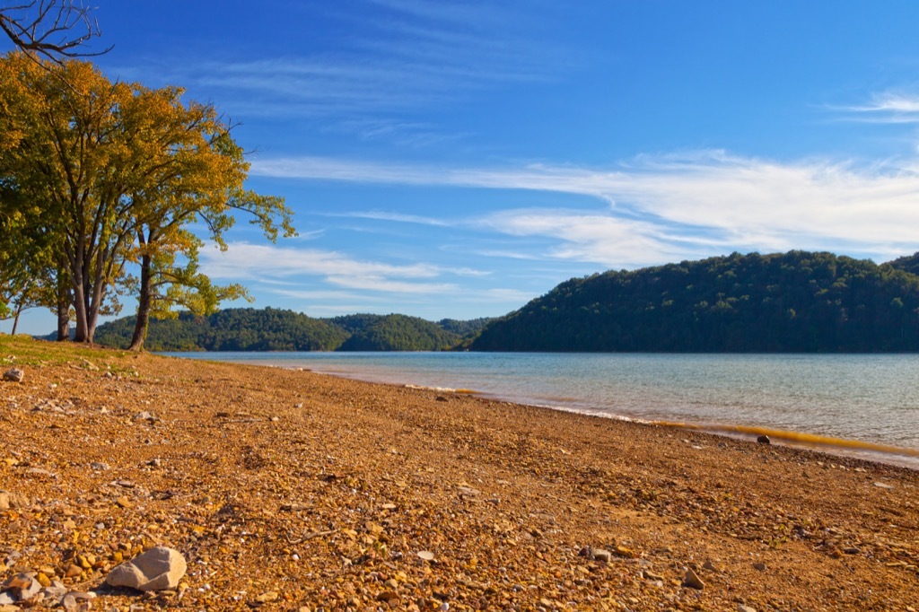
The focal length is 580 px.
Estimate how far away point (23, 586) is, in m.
3.721
